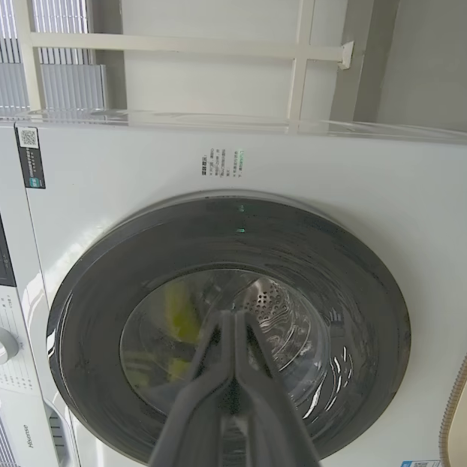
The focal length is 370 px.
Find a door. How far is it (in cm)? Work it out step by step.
Position in the image: (374, 293)
Edges: (47, 333), (409, 322)
Size in the image = sqrt((409 - 47)**2 + (333 - 322)**2) = 362 px
True size ~ 42.9 cm
Depth = focal length * true size / size in the image = 370 * 42.9 / 362 = 43.8 cm
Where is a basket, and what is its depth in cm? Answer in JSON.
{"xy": [463, 441], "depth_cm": 49.9}
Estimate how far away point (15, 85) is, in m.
1.185
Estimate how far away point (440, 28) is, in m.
0.754
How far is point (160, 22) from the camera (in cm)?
109.4
